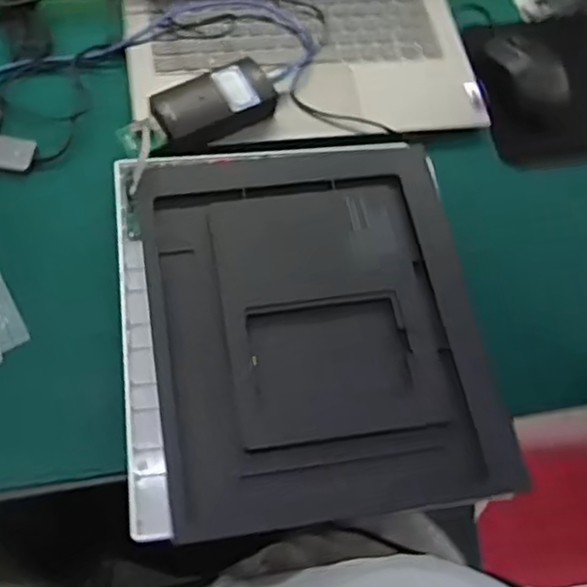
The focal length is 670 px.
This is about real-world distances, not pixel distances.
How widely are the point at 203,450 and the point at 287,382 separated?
79 millimetres

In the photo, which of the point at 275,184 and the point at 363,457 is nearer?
the point at 363,457

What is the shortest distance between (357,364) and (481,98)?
0.318 meters

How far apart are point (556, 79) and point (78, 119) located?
45.6 centimetres

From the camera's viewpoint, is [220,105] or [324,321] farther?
[220,105]

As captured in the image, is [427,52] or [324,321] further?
[427,52]

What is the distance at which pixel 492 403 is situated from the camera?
0.495m

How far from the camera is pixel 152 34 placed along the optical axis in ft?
2.126

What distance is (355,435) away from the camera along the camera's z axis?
469 millimetres

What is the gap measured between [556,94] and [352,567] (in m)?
0.504

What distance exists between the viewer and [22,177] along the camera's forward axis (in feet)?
1.871

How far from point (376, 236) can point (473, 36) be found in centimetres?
29.4

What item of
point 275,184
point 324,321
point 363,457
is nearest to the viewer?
point 363,457

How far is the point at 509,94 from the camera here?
66.7 centimetres

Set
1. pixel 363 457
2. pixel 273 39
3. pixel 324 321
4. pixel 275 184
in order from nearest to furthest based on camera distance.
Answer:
pixel 363 457 → pixel 324 321 → pixel 275 184 → pixel 273 39

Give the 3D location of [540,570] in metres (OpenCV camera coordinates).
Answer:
(0.423, 0.477, 1.159)

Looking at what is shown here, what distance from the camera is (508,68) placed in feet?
2.202

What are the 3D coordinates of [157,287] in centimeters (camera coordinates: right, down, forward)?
(-10.6, -0.4, 51.3)

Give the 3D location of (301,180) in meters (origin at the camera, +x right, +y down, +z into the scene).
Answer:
(0.007, -0.096, 0.577)

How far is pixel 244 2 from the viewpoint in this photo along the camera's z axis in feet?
2.232

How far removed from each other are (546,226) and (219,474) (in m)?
0.384

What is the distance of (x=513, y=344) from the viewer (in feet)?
2.161

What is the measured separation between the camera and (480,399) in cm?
49.4
